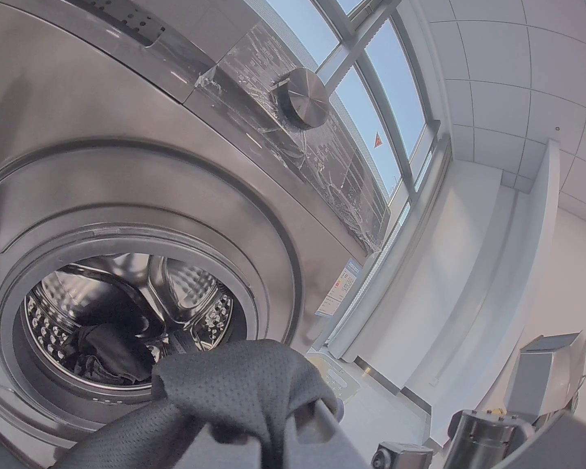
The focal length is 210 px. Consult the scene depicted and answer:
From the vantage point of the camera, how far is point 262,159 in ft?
0.625

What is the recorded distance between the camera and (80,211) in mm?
114

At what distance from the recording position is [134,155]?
0.425ft

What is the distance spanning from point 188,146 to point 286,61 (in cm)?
12.6

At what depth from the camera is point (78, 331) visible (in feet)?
0.935

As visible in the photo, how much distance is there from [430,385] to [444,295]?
3.354 feet

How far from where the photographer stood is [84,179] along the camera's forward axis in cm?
11.0

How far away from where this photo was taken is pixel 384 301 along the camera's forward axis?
215.3 cm

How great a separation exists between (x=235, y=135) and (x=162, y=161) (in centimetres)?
6.4

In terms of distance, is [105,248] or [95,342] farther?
[95,342]

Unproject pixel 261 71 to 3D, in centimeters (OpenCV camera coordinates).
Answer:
(-2.3, -14.2, 15.8)

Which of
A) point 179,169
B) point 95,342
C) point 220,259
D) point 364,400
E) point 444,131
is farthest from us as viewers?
point 444,131

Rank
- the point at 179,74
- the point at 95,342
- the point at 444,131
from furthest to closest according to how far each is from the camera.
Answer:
the point at 444,131
the point at 95,342
the point at 179,74

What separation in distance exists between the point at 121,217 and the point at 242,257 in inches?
5.07

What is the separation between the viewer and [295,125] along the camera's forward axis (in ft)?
0.633

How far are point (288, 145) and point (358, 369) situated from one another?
243.8 cm

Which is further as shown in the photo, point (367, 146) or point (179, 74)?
point (367, 146)

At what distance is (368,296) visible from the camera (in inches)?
81.11

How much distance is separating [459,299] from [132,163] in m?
2.760

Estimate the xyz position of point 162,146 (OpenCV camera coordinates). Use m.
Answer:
(-0.097, -0.069, 0.138)

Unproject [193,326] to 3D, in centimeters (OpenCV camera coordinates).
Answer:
(-27.8, 26.0, 52.3)

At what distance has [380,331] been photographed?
81.13 inches

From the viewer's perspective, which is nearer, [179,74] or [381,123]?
[179,74]
